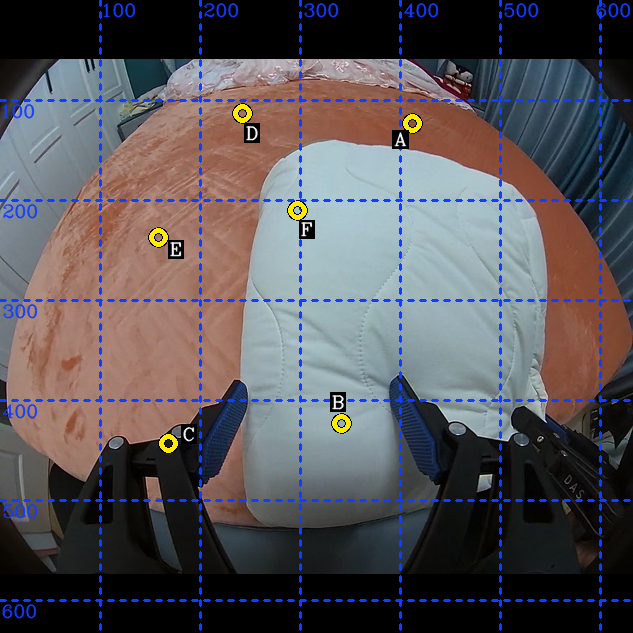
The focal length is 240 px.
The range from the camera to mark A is 0.500 metres.
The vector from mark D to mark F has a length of 0.677 metres.
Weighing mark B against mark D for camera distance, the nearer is mark B.
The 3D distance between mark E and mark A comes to 0.715 metres.
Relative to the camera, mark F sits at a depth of 0.148 metres.
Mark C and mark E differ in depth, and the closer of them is mark C.
